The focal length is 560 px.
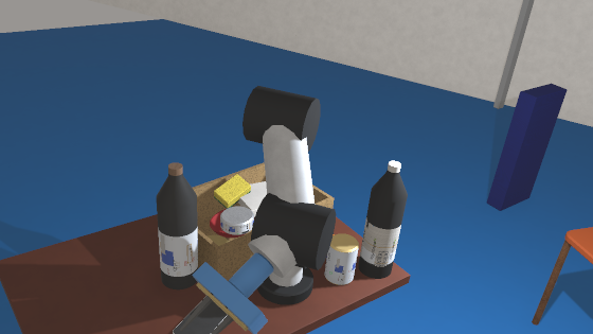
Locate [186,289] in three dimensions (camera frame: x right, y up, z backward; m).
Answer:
(-0.259, -0.292, -1.317)

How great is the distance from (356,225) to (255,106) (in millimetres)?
1899

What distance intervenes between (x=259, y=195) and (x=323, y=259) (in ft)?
1.987

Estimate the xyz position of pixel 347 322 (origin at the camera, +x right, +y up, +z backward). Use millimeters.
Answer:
(207, -627, -2207)

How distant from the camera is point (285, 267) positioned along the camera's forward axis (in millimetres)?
887

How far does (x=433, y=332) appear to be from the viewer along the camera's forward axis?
2193mm

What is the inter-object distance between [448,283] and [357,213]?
63.8 cm

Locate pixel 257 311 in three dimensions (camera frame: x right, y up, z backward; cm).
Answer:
(-5.8, -21.8, -83.5)

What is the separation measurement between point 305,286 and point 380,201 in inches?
10.54

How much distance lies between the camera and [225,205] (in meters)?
1.484

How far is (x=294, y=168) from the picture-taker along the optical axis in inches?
37.20

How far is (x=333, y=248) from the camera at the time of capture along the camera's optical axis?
1327 mm

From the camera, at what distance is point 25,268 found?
1342 millimetres

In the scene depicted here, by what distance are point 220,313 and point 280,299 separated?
0.456 feet

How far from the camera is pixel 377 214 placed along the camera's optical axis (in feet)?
4.323

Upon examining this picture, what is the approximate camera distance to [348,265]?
1.340 m

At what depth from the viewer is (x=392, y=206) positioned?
1.295 meters
